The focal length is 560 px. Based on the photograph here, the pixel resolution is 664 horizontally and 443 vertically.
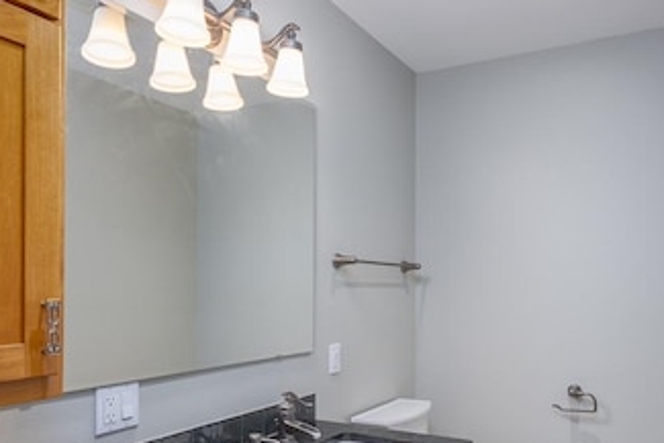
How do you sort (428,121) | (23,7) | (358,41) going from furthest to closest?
1. (428,121)
2. (358,41)
3. (23,7)

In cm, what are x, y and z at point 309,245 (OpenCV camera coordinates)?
(-8, 11, 215)

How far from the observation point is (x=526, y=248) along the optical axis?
8.82 feet

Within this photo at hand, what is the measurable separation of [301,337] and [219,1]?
1.16m

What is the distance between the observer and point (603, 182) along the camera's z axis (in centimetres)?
254

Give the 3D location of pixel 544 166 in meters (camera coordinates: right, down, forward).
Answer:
(1.04, -0.26, 2.69)

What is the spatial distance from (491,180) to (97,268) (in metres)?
2.01

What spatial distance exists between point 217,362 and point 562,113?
6.56 ft

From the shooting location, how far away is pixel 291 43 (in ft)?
6.22

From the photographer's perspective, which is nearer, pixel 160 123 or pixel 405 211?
pixel 160 123

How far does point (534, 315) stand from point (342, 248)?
41.2 inches

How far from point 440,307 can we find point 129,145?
1.85 meters

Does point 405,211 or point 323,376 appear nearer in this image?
point 323,376

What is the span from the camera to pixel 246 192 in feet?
6.31

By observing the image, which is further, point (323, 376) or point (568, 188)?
point (568, 188)

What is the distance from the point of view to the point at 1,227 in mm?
938

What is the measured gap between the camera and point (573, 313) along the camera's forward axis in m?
2.53

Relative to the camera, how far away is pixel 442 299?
9.42 ft

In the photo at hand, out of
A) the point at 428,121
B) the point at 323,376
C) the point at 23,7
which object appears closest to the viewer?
the point at 23,7

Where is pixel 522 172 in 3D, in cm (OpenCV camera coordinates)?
(95, -23, 275)

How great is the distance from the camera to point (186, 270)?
168cm

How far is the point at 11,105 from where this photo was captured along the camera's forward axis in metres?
0.97

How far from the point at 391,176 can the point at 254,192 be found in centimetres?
101
